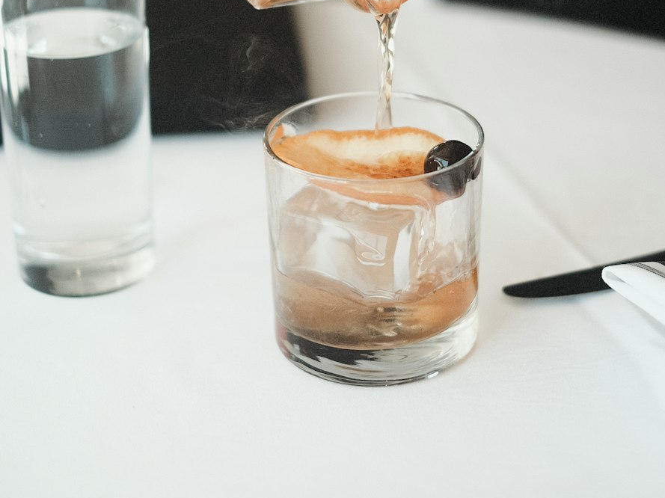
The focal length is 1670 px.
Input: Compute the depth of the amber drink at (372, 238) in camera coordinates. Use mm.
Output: around 613 mm
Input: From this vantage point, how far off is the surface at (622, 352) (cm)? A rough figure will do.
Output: around 65 cm
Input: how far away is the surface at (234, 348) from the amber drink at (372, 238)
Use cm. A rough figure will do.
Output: around 9 cm
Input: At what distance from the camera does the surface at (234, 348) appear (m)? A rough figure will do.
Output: around 0.66 m
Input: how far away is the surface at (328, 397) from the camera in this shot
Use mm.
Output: around 626 mm
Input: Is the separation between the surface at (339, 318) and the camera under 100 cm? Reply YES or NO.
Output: YES
